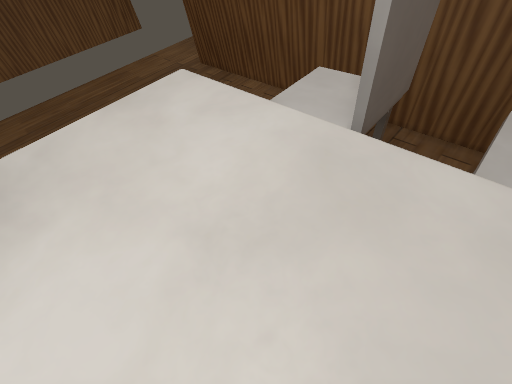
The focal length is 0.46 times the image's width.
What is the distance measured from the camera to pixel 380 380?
0.698ft

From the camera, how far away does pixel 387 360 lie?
0.221m

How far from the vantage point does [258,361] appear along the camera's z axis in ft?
0.765

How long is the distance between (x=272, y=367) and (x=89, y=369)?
18.6 cm

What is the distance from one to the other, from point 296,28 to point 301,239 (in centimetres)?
183.2

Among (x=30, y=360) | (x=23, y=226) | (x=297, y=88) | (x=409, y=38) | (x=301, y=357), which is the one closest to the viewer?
(x=301, y=357)

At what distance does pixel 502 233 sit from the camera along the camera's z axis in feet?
0.924

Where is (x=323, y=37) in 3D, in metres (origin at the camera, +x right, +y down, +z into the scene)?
(0.441, -1.010, 1.591)

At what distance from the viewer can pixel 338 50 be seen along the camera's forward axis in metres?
1.574

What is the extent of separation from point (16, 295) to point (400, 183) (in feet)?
1.754

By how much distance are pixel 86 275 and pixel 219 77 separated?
8.123ft

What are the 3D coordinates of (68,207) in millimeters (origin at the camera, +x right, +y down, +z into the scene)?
(-312, 26, 405)

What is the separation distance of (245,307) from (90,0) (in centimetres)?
489.0

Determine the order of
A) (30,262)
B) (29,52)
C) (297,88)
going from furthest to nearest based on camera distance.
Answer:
(29,52)
(297,88)
(30,262)

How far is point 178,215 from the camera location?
36.3 cm

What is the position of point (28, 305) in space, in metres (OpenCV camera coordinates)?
(-0.282, 0.141, 0.301)

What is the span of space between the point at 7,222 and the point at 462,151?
6.200ft

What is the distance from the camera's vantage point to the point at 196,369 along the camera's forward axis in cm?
23.6

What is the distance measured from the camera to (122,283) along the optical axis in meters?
0.304

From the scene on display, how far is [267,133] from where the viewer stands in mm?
464

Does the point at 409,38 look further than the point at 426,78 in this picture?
No

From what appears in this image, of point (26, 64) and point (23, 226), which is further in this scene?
point (26, 64)

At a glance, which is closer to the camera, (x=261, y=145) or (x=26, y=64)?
(x=261, y=145)
